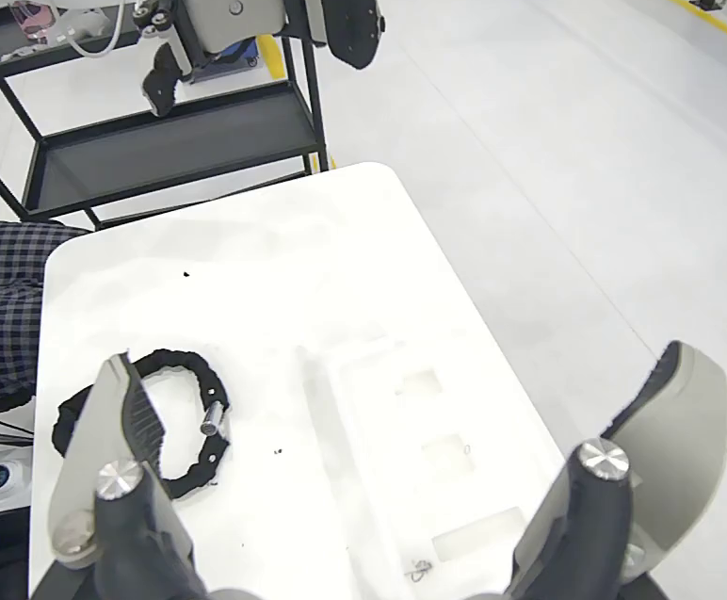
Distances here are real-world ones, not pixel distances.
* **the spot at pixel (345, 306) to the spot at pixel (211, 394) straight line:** 0.21 m
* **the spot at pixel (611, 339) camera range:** 1.25 m
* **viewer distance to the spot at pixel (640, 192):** 1.59 m
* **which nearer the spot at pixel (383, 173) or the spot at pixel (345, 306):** The spot at pixel (345, 306)
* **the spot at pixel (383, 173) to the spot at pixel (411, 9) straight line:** 2.29 m
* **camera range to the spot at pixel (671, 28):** 2.29 m
